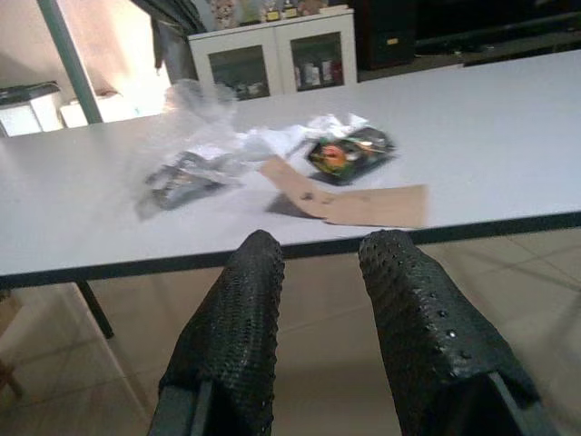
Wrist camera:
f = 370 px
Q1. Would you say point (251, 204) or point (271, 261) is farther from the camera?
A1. point (251, 204)

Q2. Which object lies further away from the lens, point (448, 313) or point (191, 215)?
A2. point (191, 215)

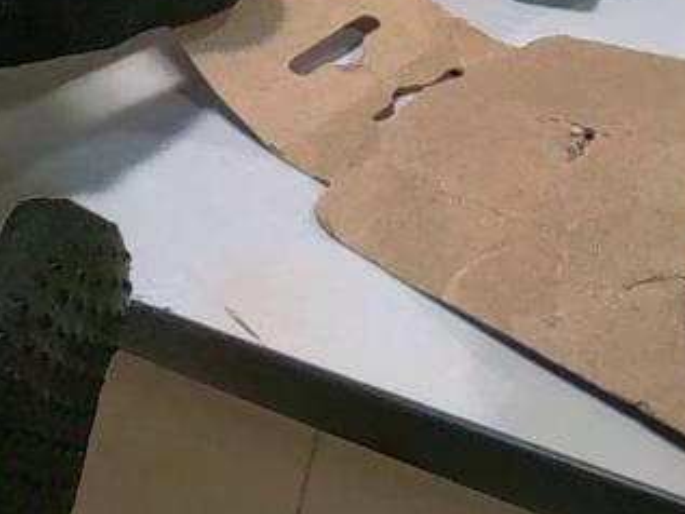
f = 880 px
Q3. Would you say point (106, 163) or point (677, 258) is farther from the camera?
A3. point (106, 163)

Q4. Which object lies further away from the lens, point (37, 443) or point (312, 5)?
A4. point (312, 5)

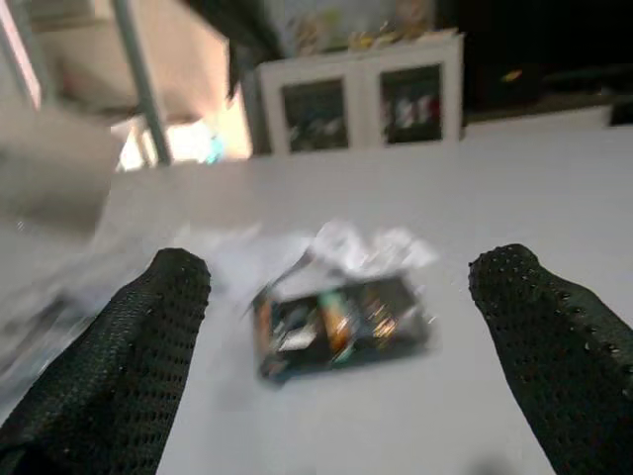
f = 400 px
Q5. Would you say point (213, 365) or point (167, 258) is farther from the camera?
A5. point (213, 365)

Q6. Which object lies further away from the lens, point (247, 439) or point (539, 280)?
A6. point (247, 439)

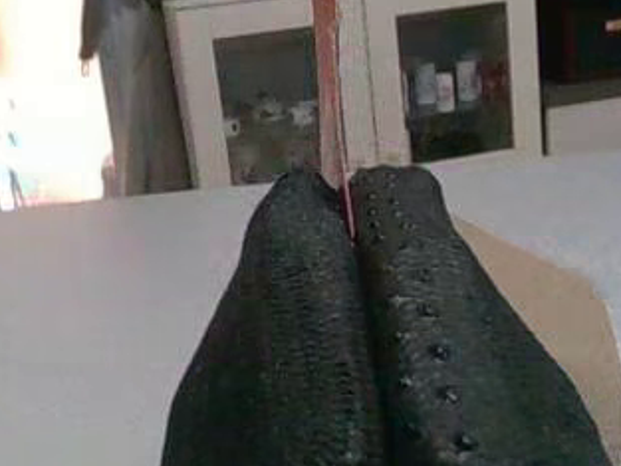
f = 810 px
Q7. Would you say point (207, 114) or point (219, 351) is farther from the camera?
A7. point (207, 114)

